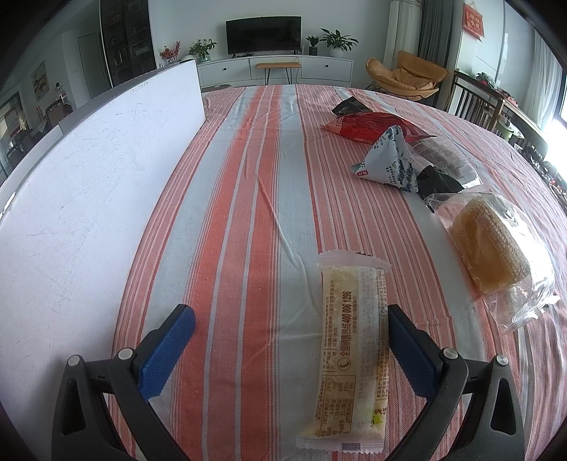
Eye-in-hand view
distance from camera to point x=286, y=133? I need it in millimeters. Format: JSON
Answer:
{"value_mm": 242}
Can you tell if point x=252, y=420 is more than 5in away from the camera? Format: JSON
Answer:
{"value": false}
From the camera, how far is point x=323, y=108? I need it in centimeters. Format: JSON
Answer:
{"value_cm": 30}
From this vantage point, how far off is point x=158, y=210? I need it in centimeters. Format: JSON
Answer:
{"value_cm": 17}
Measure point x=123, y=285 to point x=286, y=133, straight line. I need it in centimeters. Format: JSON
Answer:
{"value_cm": 23}
